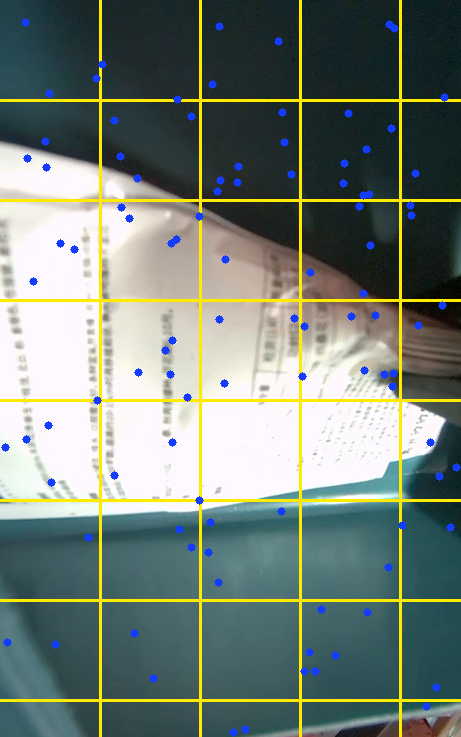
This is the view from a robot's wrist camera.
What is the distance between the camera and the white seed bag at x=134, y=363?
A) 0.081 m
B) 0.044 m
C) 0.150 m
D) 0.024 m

A

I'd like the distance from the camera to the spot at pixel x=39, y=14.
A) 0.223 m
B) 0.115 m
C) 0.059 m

C

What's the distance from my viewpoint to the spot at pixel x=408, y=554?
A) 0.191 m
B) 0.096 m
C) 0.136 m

C

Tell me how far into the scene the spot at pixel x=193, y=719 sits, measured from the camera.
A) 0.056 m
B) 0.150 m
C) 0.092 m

C

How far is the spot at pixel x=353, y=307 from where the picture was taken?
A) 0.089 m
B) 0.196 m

A

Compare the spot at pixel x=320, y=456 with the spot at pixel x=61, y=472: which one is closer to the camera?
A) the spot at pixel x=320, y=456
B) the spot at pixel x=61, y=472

B

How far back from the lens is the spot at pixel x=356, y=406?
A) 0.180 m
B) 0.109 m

B

